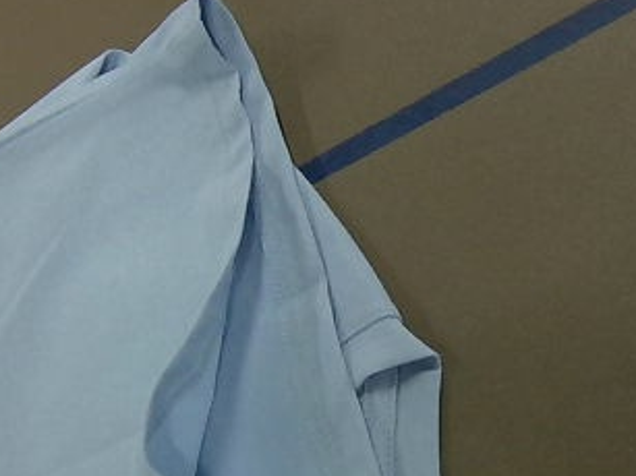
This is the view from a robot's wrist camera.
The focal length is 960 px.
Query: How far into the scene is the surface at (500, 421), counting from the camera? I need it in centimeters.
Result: 27.0 cm
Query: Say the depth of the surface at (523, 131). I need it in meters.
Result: 0.302 m
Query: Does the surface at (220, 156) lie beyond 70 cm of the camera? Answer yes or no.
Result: no
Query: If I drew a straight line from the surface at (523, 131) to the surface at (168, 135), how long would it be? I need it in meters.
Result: 0.144 m
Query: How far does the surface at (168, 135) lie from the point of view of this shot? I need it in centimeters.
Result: 37.9 cm
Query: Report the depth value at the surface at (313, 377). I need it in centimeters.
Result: 30.5 cm
